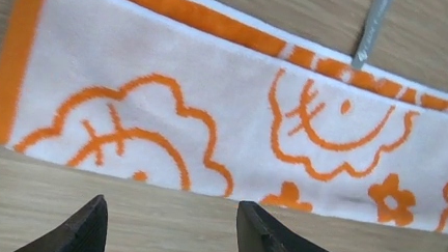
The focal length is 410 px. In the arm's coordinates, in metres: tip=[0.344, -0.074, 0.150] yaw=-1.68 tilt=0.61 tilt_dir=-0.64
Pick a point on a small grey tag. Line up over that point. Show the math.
Small grey tag: at (373, 16)
Spot straight below the gripper: (107, 116)
Gap right in the picture ~ 0.207 m
Gap up in the picture ~ 0.063 m
Picture right, in the arm's axes = (cos(yaw), sin(yaw)) = (cos(-1.68), sin(-1.68)) = (-0.109, -0.994)
Picture up, in the arm's axes = (-sin(yaw), cos(yaw)) = (0.994, -0.109)
Move = gap right * picture right + gap up * picture up = 0.207 * (-0.109, -0.994) + 0.063 * (0.994, -0.109) = (0.040, -0.213) m
Goal = tip + move = (0.344, -0.074) + (0.040, -0.213) = (0.384, -0.287) m
Length of the move = sqrt(0.040**2 + (-0.213)**2) = 0.217 m
Lined up to begin with (within 0.02 m)? 0.217 >= 0.02, so no
